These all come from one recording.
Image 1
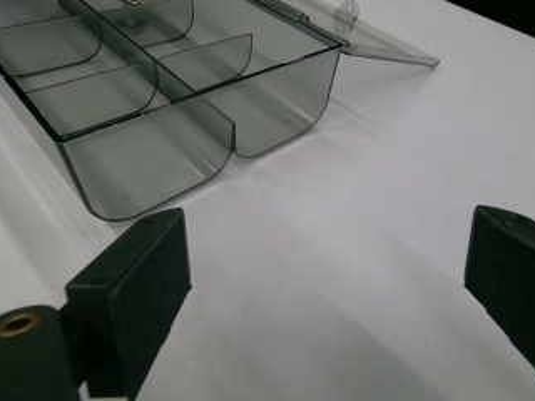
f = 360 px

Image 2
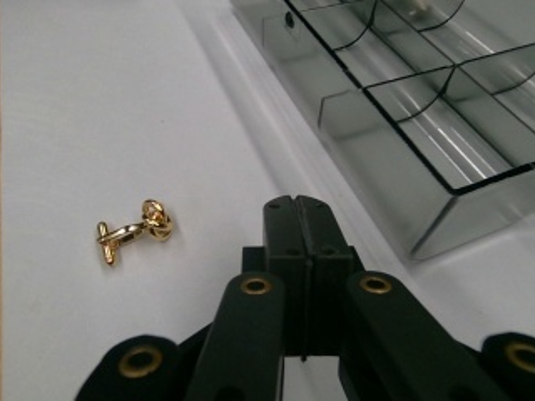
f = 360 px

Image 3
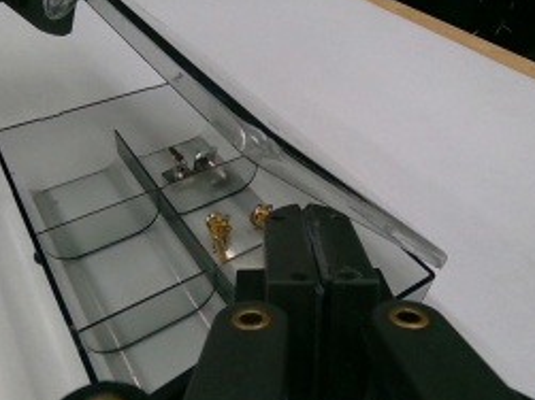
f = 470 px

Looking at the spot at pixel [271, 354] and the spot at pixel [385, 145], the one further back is the spot at pixel [385, 145].
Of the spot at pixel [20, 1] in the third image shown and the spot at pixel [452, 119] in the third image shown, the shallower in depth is the spot at pixel [20, 1] in the third image shown.
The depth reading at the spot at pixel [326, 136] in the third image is 31.4 cm.
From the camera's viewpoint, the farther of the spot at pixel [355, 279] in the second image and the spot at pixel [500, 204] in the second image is the spot at pixel [500, 204] in the second image.
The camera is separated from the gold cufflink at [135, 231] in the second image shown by 12.4 cm.
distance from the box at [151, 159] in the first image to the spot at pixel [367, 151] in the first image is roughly 10.7 cm
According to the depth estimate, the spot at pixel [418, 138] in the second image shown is 15.6 cm from the camera.
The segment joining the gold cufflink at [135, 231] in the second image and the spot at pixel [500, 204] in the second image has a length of 11.4 cm.
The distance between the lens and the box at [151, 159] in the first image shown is 12.9 cm.
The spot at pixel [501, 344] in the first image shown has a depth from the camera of 12.0 cm.
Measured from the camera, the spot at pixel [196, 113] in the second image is 16.6 cm away.
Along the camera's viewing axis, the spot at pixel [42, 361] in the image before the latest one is 10.4 cm out.
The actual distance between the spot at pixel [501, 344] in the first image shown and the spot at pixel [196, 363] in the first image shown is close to 10.3 cm.
